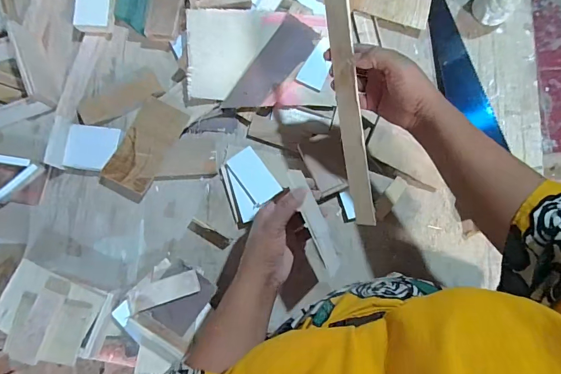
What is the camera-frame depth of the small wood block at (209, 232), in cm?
52.7
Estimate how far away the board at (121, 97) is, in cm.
54.5
